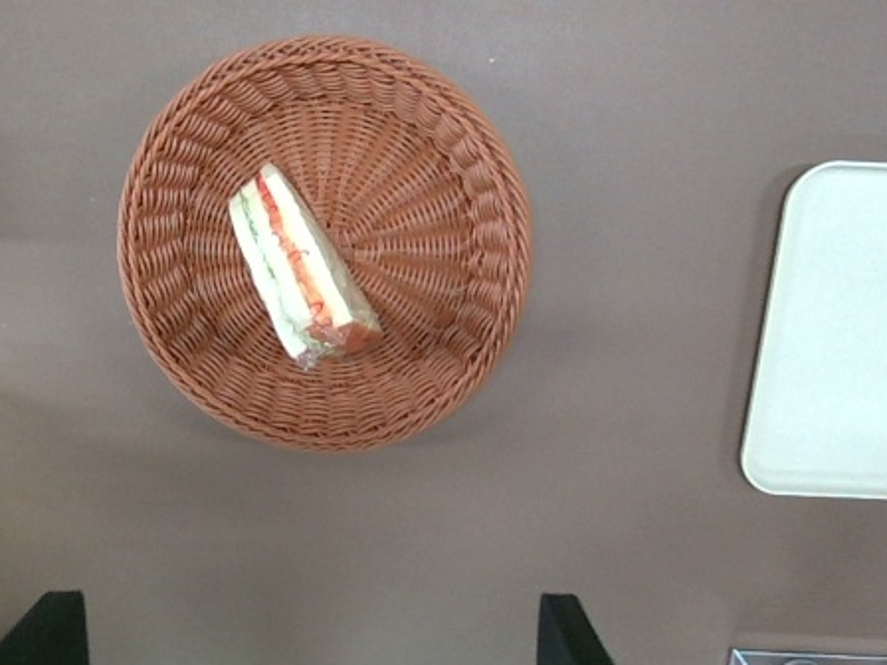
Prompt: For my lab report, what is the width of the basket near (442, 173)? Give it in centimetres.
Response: Around 29.2cm across.

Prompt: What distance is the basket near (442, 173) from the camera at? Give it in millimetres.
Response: Looks like 562mm.

